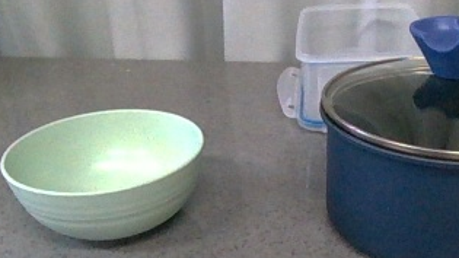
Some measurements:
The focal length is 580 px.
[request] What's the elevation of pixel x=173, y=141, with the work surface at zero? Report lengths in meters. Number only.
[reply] 0.038
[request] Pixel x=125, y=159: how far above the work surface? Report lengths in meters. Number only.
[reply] 0.021
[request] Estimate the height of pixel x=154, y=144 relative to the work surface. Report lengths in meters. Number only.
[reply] 0.032
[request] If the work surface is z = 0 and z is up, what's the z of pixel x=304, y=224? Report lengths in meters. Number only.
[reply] 0.000
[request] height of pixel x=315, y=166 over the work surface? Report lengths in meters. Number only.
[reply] 0.000
